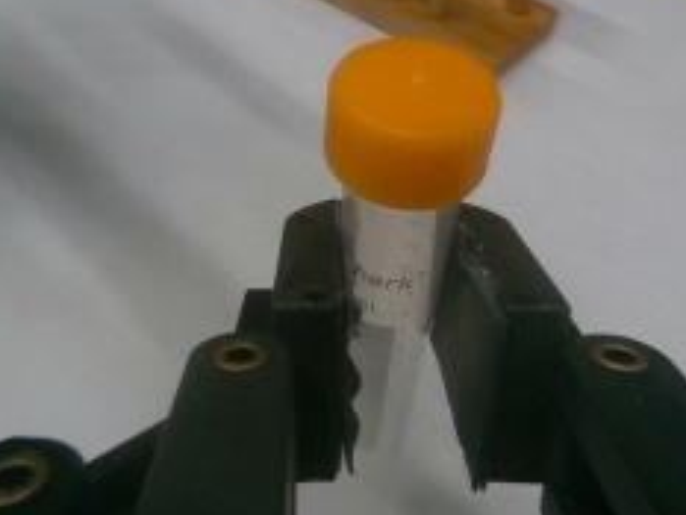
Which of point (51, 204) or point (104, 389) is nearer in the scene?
point (104, 389)

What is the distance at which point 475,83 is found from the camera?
6.1 centimetres

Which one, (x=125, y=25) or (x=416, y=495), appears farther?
(x=125, y=25)

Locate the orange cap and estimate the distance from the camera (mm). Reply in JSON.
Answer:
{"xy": [413, 122], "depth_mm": 58}

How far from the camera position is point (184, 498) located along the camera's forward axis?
0.052 metres

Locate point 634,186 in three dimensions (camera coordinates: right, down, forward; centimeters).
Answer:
(13.0, -3.2, 28.6)

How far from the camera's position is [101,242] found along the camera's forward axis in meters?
0.250

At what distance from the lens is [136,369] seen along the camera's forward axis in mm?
218

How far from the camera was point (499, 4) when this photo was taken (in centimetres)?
34.3

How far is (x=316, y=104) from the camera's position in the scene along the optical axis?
0.307 metres

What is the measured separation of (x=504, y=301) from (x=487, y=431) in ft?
0.058

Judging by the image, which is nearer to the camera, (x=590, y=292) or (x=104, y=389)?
(x=104, y=389)

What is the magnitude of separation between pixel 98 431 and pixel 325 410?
0.151 m

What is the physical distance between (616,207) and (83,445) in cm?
22.8

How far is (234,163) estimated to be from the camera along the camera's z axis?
11.02 inches

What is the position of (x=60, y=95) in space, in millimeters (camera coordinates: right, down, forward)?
(-136, -78, 300)

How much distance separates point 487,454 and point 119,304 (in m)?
0.181

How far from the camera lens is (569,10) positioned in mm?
372
